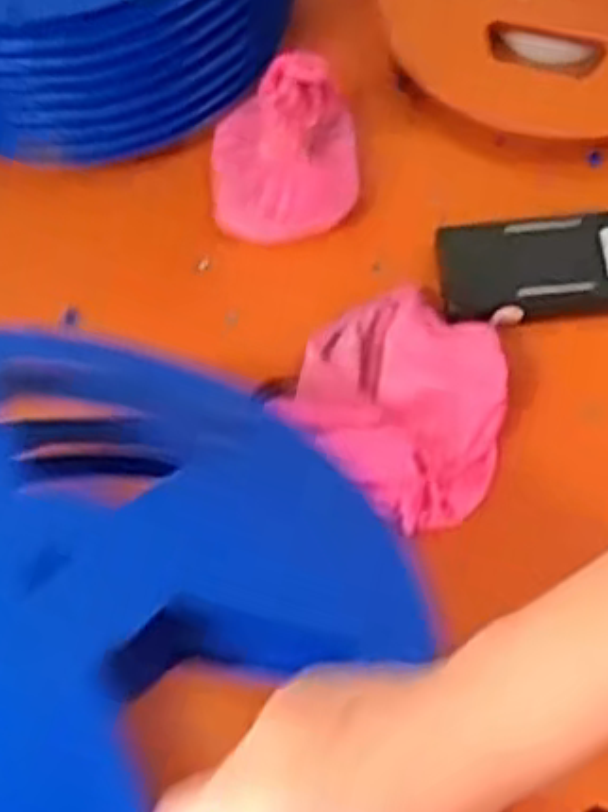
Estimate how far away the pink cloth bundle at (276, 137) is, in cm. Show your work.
Edges: (284, 52), (284, 243)
True size ≈ 13.1 cm
Apparent size = 243 - 52 = 191 px
Focal length ≈ 1150 px
Distance = focal length × true size / apparent size = 1150 × 13.1 / 191 = 78.9 cm
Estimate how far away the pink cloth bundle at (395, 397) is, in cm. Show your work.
Edges: (271, 405), (508, 405)
True size ≈ 15.5 cm
Apparent size = 508 - 271 = 237 px
Distance = focal length × true size / apparent size = 1150 × 15.5 / 237 = 75.2 cm
